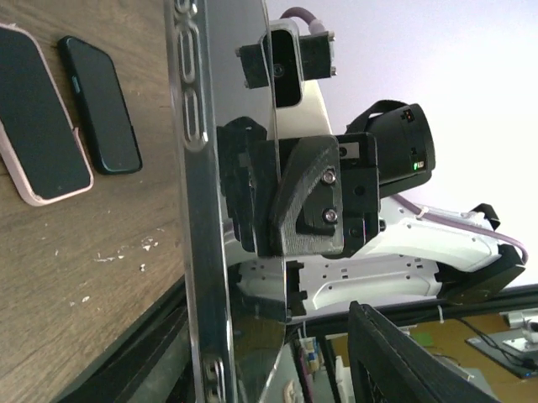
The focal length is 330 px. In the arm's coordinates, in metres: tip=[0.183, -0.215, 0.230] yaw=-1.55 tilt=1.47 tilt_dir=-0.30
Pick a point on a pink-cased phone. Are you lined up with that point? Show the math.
Pink-cased phone: at (30, 196)
Where the gripper would land if lowered vertically: left of the picture
Gap right in the picture ≈ 0.019 m
Gap up in the picture ≈ 0.151 m
Picture right, in the arm's axes = (cos(yaw), sin(yaw)) = (cos(-1.55), sin(-1.55)) = (0.021, -1.000)
Picture up, in the arm's axes = (-sin(yaw), cos(yaw)) = (1.000, 0.021)
Move = gap right × picture right + gap up × picture up = 0.019 × (0.021, -1.000) + 0.151 × (1.000, 0.021) = (0.151, -0.016) m
Target = tip + move = (0.183, -0.215) + (0.151, -0.016) = (0.334, -0.231) m
Length of the move = √(0.151² + (-0.016)²) = 0.152 m
Lined up (within 0.02 m)? 0.152 ≥ 0.02, so no
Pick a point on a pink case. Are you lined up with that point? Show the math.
Pink case: at (10, 157)
Where the gripper would land if lowered vertically: left of the picture
Gap right in the picture ≈ -0.011 m (as if seen from straight overhead; perspective puts the point's pixel right of the landing spot)
Gap up in the picture ≈ 0.165 m
Picture right, in the arm's axes = (cos(yaw), sin(yaw)) = (cos(-1.55), sin(-1.55)) = (0.021, -1.000)
Picture up, in the arm's axes = (-sin(yaw), cos(yaw)) = (1.000, 0.021)
Move = gap right × picture right + gap up × picture up = -0.011 × (0.021, -1.000) + 0.165 × (1.000, 0.021) = (0.165, 0.014) m
Target = tip + move = (0.183, -0.215) + (0.165, 0.014) = (0.348, -0.201) m
Length of the move = √(0.165² + 0.014²) = 0.166 m
Lined up (within 0.02 m)? 0.166 ≥ 0.02, so no
